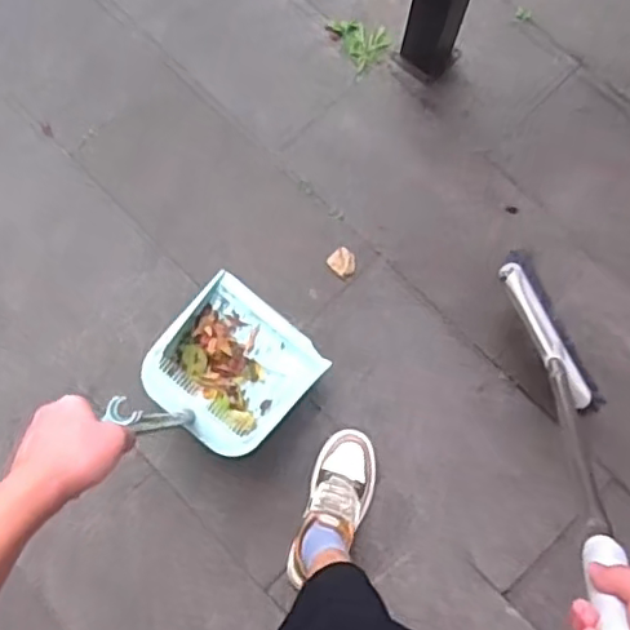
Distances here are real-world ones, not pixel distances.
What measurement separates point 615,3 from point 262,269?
0.979 metres

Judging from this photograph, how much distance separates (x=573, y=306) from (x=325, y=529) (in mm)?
648

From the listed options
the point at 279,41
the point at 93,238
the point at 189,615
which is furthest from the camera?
the point at 279,41

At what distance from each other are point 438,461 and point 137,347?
609mm

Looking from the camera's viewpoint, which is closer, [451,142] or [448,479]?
[448,479]

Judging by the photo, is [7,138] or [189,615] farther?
[7,138]

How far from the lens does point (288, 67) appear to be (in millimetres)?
1653

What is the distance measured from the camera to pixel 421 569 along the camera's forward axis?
1.364 metres

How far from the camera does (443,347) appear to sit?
4.826ft

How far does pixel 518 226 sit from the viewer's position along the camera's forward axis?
1582mm

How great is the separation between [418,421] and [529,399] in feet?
0.719

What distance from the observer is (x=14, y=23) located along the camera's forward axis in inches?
64.81

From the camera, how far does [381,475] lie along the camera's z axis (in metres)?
1.420

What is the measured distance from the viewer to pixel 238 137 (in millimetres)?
1579

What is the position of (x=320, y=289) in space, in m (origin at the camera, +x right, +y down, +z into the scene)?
(0.011, -0.050, 1.523)

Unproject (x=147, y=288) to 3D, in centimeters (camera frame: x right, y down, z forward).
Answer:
(-33.2, -5.2, 148.0)

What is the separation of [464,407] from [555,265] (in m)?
0.336

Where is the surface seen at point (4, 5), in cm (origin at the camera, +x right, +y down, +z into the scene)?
(-69.2, -68.9, 165.0)

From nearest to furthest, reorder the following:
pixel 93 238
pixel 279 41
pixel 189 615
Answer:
pixel 189 615, pixel 93 238, pixel 279 41

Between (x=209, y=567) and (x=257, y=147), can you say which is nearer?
(x=209, y=567)

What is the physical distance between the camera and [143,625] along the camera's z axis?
4.421ft

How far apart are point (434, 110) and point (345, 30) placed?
27.2 centimetres

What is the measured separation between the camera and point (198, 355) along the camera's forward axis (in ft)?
4.468
